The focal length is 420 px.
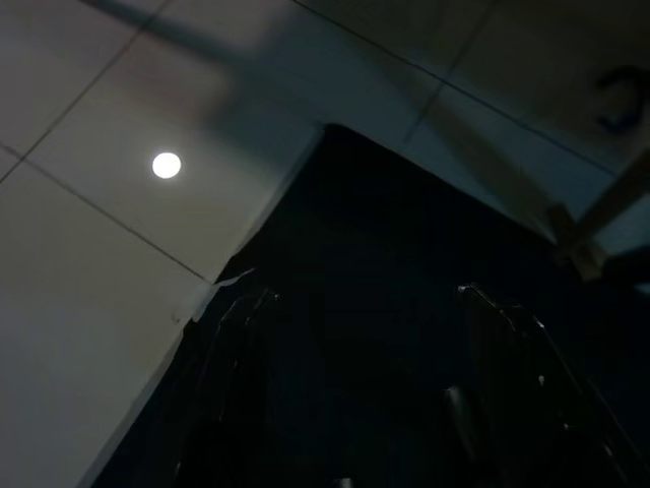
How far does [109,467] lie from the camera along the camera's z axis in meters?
0.580

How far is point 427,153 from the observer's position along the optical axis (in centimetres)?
74.0

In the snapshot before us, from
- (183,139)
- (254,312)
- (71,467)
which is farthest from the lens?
(183,139)

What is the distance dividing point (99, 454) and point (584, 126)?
99.4cm

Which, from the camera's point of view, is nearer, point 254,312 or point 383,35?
point 254,312

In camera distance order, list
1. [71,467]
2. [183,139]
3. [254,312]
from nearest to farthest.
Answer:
[254,312] → [71,467] → [183,139]

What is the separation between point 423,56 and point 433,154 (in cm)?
22.4

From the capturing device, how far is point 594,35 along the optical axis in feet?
2.769

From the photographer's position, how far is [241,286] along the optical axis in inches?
25.44

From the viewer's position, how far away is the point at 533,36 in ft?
2.756

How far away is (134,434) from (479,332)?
2.098 feet

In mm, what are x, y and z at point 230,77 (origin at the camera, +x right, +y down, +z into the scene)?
(-193, -324, 811)

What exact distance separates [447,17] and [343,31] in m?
0.216

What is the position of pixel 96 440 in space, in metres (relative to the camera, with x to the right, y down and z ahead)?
(-0.332, 0.283, 0.589)

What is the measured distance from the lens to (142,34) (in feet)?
2.737

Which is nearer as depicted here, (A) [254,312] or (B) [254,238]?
(A) [254,312]

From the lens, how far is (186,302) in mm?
647

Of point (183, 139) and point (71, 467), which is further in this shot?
point (183, 139)

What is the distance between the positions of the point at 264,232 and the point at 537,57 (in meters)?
0.653

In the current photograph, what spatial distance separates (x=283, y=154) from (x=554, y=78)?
56.1 cm

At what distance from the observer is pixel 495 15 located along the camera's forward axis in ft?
2.785

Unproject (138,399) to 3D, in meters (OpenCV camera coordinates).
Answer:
(-0.278, 0.229, 0.604)

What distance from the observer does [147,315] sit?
64.2 cm
